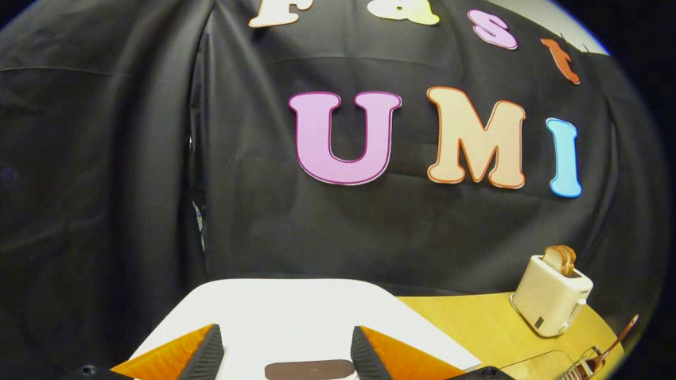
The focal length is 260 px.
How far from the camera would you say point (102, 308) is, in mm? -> 326mm
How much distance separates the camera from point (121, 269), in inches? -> 16.0in
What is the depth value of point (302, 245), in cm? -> 67.6cm
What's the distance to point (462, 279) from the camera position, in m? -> 0.657m
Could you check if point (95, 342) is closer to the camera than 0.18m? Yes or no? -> no
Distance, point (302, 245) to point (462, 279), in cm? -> 49.6cm
